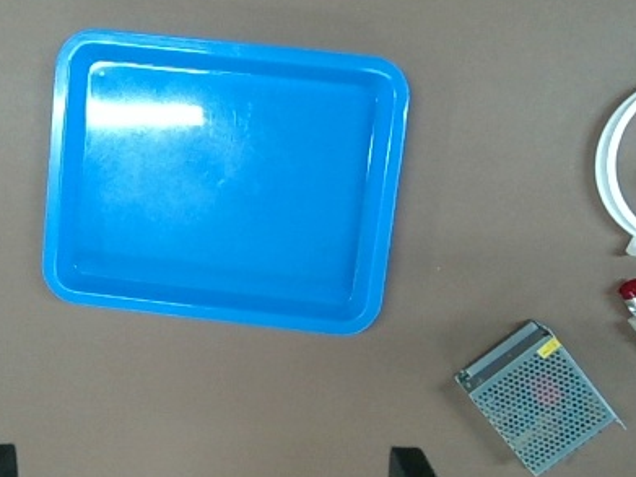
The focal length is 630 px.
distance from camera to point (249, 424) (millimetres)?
~653 mm

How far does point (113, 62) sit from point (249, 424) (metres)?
~0.392 m

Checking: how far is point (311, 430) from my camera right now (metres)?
~0.659 m

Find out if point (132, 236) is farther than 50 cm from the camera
Yes

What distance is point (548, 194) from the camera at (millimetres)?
~650 mm

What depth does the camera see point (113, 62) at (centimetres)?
~59.9 cm

